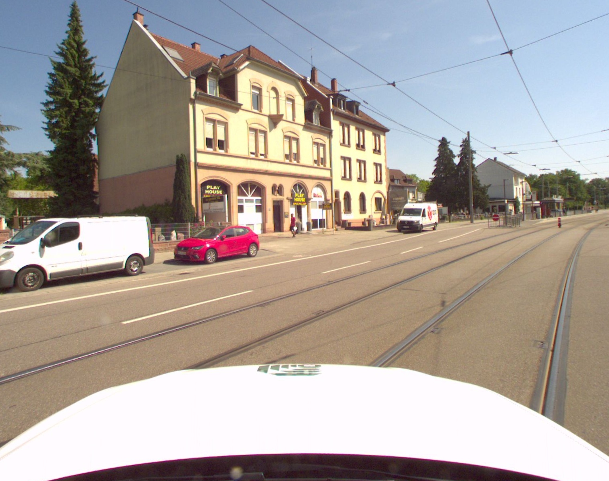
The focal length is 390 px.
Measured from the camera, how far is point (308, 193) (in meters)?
33.6

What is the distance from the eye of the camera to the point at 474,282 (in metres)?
8.94

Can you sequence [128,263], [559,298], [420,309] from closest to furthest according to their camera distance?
[420,309] → [559,298] → [128,263]

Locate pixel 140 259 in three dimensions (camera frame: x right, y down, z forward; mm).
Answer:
(-5548, 632, 12963)

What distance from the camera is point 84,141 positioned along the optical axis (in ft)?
106

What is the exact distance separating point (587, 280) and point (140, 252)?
482 inches

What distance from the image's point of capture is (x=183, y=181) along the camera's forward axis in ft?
75.0

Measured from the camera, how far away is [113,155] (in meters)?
29.3

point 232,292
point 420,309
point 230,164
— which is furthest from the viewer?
point 230,164

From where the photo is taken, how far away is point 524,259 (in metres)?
13.1

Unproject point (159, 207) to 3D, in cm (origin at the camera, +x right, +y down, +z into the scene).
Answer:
(-940, -208, 2463)

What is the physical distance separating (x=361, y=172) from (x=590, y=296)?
34859 millimetres

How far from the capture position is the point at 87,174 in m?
31.6

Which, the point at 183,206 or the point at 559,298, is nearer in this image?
the point at 559,298

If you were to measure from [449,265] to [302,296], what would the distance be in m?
5.92

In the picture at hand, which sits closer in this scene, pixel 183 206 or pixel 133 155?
pixel 183 206

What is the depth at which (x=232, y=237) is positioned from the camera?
1685 centimetres

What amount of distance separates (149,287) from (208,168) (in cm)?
1563

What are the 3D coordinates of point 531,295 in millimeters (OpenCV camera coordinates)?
(4102, 970, 7410)

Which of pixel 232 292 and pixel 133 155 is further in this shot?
pixel 133 155

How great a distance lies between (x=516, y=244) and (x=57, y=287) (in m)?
18.3

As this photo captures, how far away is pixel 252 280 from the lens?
1072cm

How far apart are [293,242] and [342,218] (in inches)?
555
